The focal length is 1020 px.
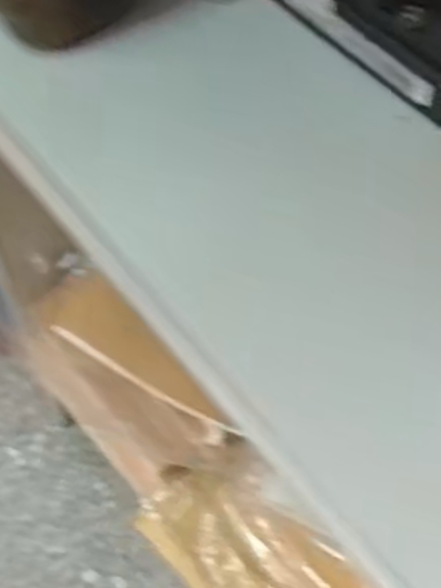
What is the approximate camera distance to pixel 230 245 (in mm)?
511

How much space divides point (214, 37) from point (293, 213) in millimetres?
107

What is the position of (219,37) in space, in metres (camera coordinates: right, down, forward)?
(0.000, -0.135, 0.552)

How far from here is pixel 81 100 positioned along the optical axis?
53.6cm

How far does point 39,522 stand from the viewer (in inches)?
41.67

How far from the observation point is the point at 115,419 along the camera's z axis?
821mm

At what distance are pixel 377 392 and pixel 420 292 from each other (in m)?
0.06

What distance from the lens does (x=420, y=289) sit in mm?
530

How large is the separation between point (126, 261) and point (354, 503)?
0.554ft

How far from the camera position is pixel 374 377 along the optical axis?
524 millimetres

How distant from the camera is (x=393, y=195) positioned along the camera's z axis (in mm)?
529

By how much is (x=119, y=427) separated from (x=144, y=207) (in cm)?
35.3

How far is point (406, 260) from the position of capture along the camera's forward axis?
530 millimetres

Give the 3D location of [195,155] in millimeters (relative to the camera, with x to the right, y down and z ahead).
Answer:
(-12, -70, 526)

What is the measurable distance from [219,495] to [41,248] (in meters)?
0.23

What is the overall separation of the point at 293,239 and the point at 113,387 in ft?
0.96

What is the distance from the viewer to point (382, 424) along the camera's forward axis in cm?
52.3

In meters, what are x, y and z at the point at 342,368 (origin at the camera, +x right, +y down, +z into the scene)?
(0.063, 0.038, 0.521)
